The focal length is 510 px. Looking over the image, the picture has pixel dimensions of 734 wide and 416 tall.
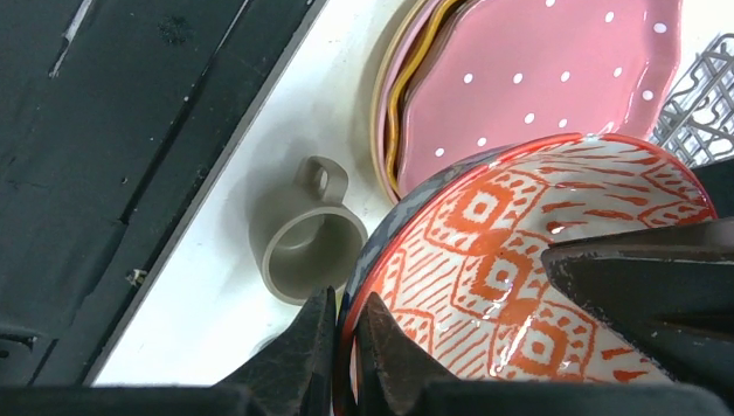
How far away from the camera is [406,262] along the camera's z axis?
16.0cm

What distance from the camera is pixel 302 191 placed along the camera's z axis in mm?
306

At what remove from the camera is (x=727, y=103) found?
1.583ft

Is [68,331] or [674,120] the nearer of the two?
[68,331]

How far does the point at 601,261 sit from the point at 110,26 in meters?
0.237

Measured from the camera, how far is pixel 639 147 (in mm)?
132

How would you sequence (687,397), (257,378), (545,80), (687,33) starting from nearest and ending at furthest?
1. (687,397)
2. (257,378)
3. (545,80)
4. (687,33)

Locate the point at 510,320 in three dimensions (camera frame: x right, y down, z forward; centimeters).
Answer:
(5.1, 4.0, 17.9)

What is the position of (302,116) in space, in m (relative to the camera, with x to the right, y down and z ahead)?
(-0.039, -0.055, 0.308)

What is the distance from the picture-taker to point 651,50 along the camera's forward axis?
32.5 centimetres

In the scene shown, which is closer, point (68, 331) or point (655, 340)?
point (655, 340)

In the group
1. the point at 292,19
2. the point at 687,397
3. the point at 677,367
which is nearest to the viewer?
the point at 687,397

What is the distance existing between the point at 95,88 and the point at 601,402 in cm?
27.6

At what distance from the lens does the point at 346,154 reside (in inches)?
13.11

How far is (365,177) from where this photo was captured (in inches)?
13.66

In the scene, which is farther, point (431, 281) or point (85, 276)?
point (85, 276)

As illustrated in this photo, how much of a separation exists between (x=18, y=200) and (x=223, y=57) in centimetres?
13.1

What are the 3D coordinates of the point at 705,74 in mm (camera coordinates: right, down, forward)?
(294, -116, 450)

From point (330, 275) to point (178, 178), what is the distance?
109 mm

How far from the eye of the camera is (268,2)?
27.5 cm

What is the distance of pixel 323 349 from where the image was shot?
0.101 m

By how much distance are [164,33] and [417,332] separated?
196mm

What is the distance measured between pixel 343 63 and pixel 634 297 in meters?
0.215
